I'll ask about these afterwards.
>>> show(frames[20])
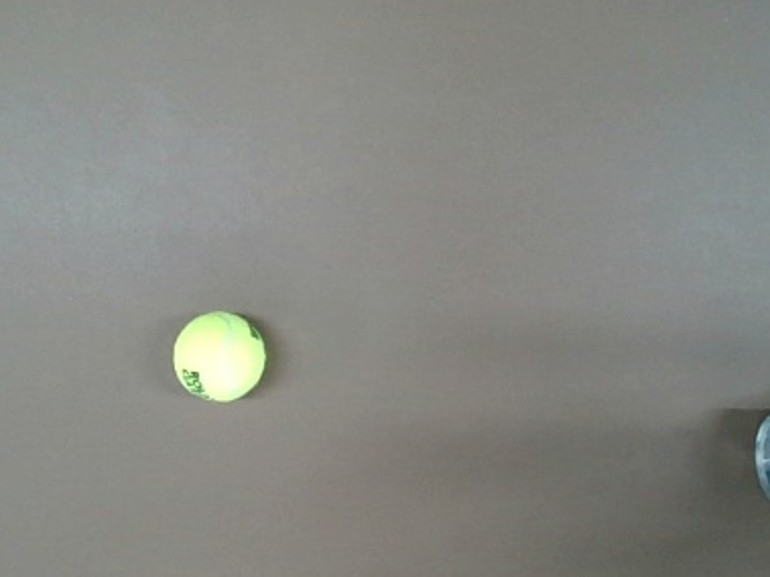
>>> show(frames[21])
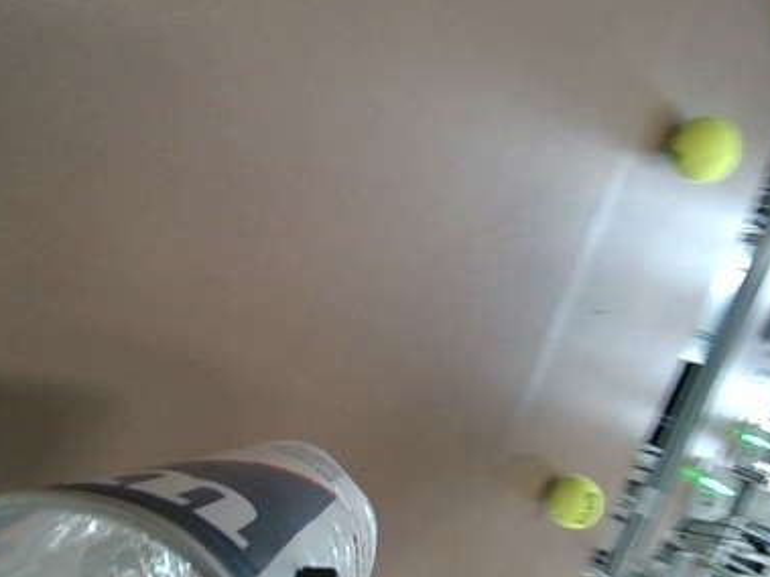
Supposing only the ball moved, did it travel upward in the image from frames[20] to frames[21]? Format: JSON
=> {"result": "no"}
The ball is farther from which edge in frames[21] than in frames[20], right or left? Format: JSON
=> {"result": "left"}
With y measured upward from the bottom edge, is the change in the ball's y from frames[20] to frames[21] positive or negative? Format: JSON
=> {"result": "negative"}
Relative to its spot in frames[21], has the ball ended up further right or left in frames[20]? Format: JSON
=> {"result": "left"}
